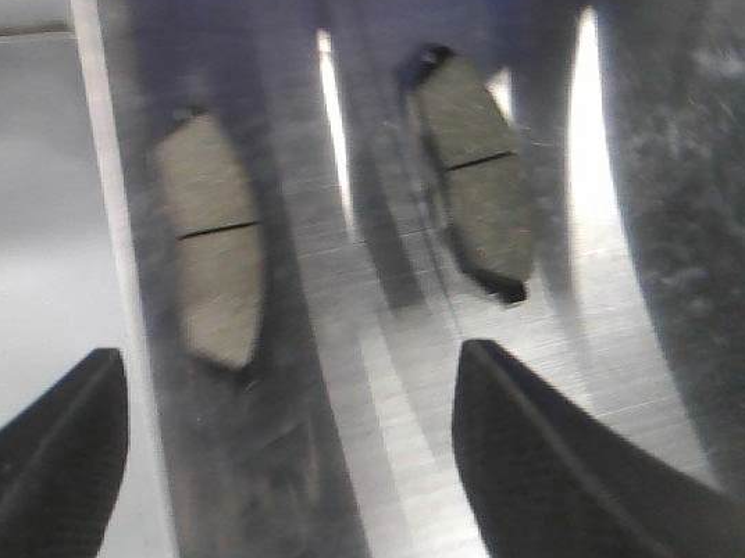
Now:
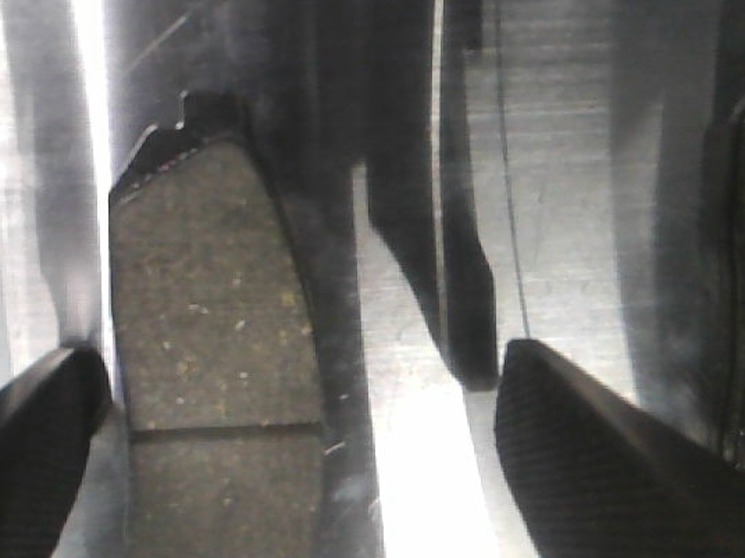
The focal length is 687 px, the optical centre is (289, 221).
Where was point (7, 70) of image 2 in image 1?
[103, 121]
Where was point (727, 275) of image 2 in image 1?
[423, 156]
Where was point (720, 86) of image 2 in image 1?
[394, 83]
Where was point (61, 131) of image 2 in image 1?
[127, 141]
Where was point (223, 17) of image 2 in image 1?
[188, 88]
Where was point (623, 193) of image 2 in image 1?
[369, 131]
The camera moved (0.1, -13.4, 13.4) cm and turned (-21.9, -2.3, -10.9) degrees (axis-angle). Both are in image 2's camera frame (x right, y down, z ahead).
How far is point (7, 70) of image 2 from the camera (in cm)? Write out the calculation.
Same point in image 1: (103, 121)
Lens distortion: small
Corrected for the turn = (103, 121) rotated by (21.9, 2.3, 10.9) degrees = (159, -213)
Parallax in y = -213 - 70 = -283 px
Pixels from centre = -213 - 221 = -434 px
Depth = (focal length * move down - pixels from centre * move ahead) / parallax = (687 * (-13.4) - (-434) * 13.4) / (-283) = (-9205.8 - (-5815.6)) / (-283) = -3390.2 / (-283) = 12.0 cm
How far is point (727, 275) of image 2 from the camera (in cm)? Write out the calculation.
Same point in image 1: (423, 156)
Lens distortion: small
Corrected for the turn = (423, 156) rotated by (21.9, 2.3, 10.9) degrees = (507, -99)
Parallax in y = -99 - 275 = -374 px
Pixels from centre = -99 - 221 = -320 px
Depth = (focal length * move down - pixels from centre * move ahead) / parallax = (687 * (-13.4) - (-320) * 13.4) / (-374) = (-9205.8 - (-4288)) / (-374) = -4917.8 / (-374) = 13.1 cm
